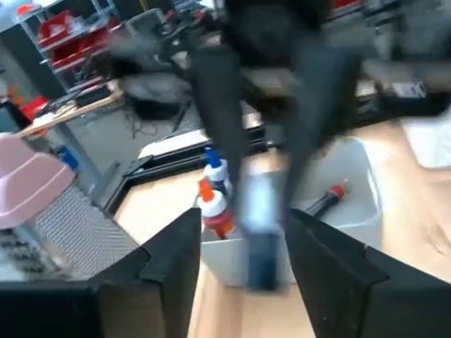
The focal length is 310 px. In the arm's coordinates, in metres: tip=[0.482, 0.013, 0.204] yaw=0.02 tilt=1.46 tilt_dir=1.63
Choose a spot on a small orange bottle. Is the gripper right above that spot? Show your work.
Small orange bottle: pixel (216, 214)
Going straight down, the gripper lands: below the image
Offset right in the image ≈ -0.051 m
Offset up in the image ≈ 0.170 m
Image right, in the arm's axes = (cos(yaw), sin(yaw)) = (cos(0.02), sin(0.02)) = (1.000, 0.020)
Image up, in the arm's axes = (-sin(yaw), cos(yaw)) = (-0.020, 1.000)
Move = offset right × image right + offset up × image up = -0.051 × (1.000, 0.020) + 0.170 × (-0.020, 1.000) = (-0.054, 0.169) m
New position = tip + move = (0.482, 0.013) + (-0.054, 0.169) = (0.428, 0.182) m
Distance to move = √((-0.054)² + 0.169²) = 0.177 m
Lined up (within 0.02 m)? 0.177 ≥ 0.02, so no
